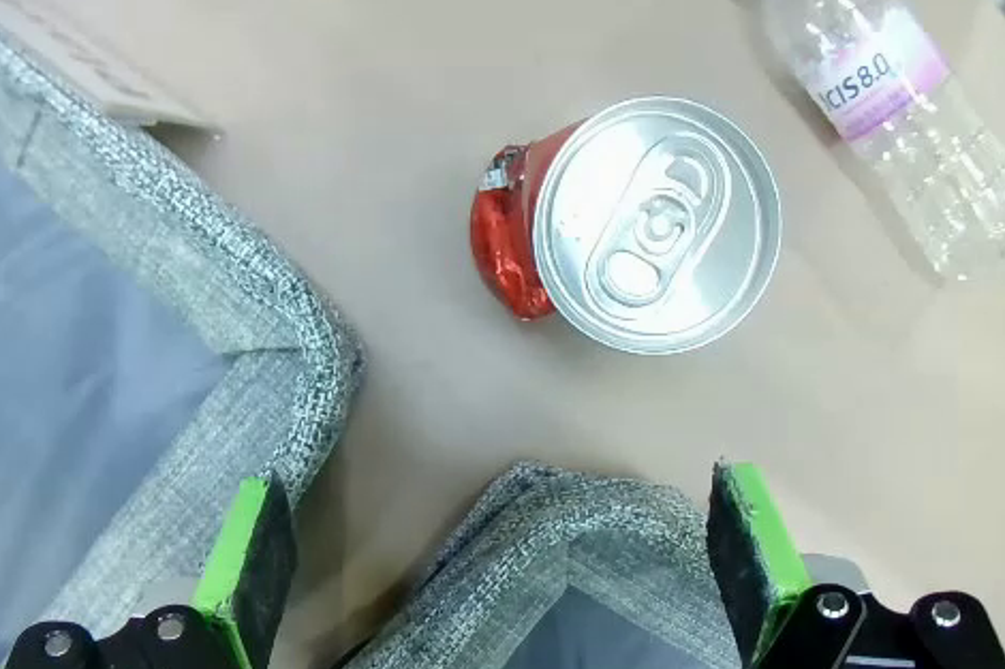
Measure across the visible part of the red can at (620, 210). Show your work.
True size ≈ 4.9 cm
Edges: (585, 121), (676, 351)
Size in the image = √((676 − 585)² + (351 − 121)²) = 247 px
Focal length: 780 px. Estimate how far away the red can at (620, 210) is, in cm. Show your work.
Depth = focal length × true size / size in the image = 780 × 4.9 / 247 = 15.5 cm
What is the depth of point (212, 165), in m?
0.254
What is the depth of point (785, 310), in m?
0.281
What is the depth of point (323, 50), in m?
0.266
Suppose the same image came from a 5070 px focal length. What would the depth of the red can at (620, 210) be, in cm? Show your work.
Depth = focal length × true size / size in the image = 5070 × 4.9 / 247 = 100.6 cm
